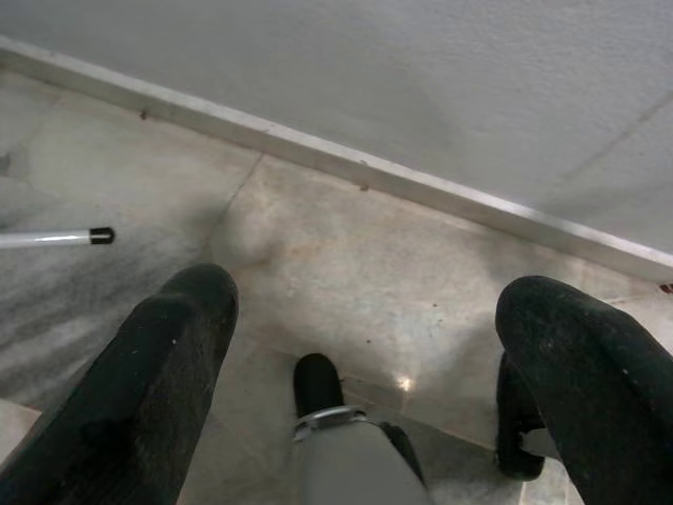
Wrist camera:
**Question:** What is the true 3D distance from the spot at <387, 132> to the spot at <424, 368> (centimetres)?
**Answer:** 35.5 centimetres

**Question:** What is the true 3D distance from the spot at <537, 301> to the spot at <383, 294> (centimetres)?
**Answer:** 58.1 centimetres

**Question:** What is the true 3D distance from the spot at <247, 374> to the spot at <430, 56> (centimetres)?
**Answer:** 49.7 centimetres

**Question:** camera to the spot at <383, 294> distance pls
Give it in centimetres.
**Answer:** 66.4 centimetres

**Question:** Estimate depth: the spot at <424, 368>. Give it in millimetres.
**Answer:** 645 millimetres

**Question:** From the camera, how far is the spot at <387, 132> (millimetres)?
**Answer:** 522 millimetres

